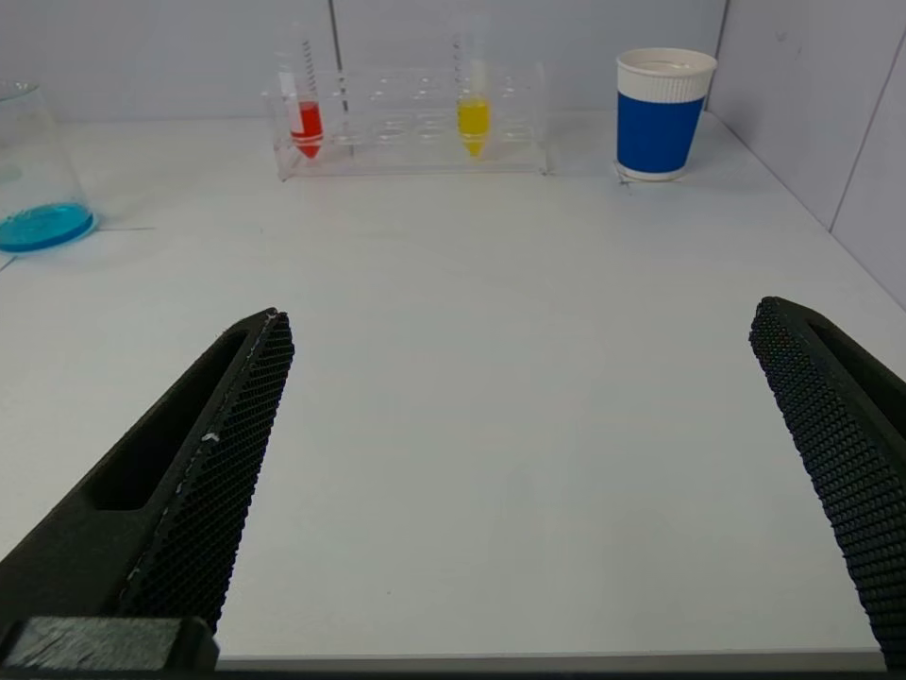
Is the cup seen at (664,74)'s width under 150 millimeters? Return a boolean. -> True
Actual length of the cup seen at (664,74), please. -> Around 109 millimeters long.
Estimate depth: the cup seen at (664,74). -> Looks like 460 millimeters.
